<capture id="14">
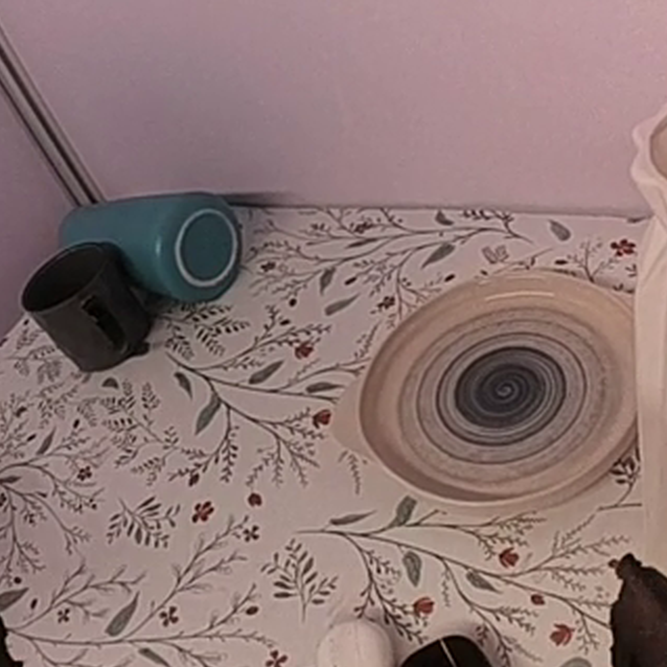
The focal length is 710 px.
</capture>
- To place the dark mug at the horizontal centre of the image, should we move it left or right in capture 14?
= right
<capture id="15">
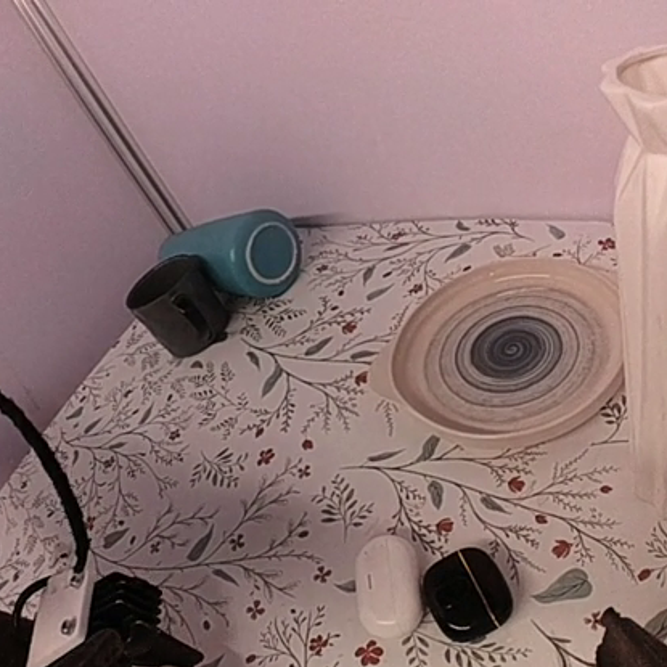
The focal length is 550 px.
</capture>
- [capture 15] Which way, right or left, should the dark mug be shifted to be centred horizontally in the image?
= right
